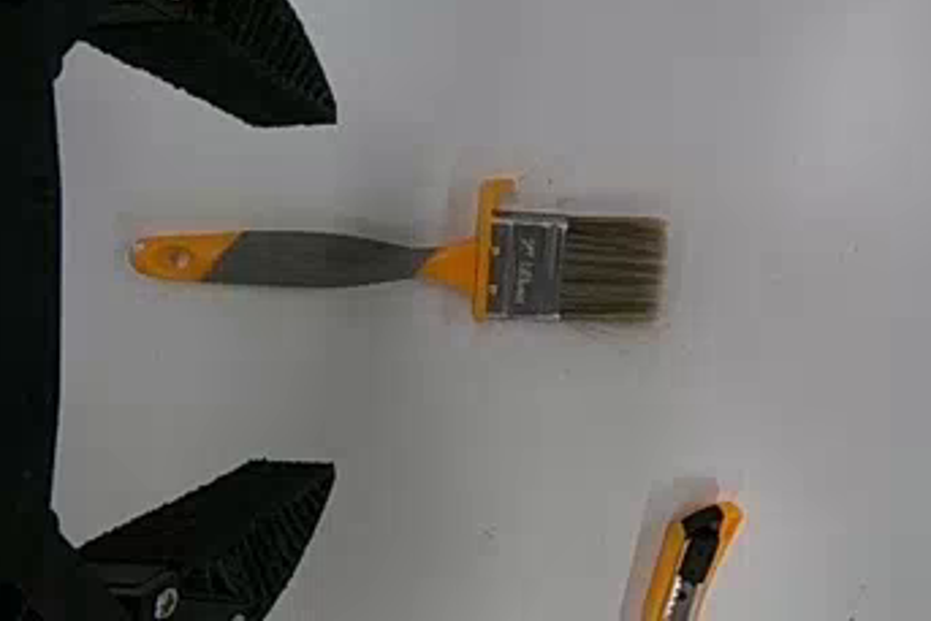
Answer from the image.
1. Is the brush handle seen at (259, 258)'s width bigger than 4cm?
no
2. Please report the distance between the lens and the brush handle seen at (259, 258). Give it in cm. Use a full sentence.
As far as I can tell, the brush handle seen at (259, 258) is 23.9cm from the camera.
